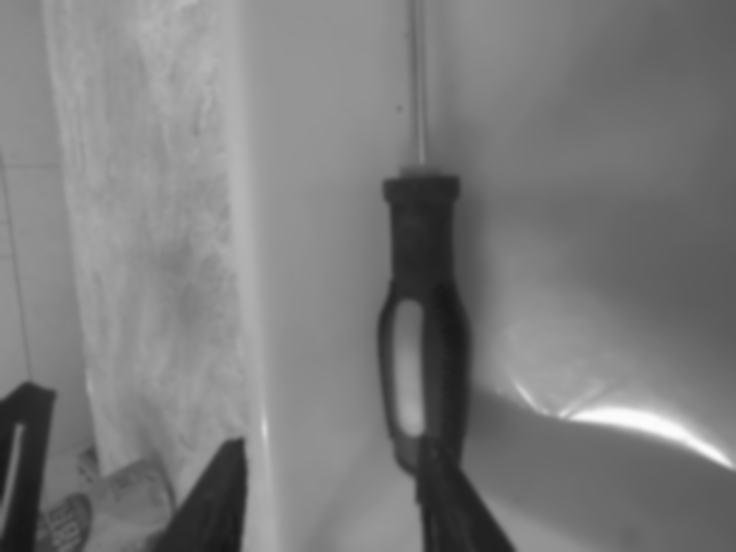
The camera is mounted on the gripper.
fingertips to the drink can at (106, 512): 13.4 inches
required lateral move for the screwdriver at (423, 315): Right
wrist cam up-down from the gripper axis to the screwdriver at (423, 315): Up by 0.3 inches
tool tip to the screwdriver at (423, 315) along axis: 1.4 inches
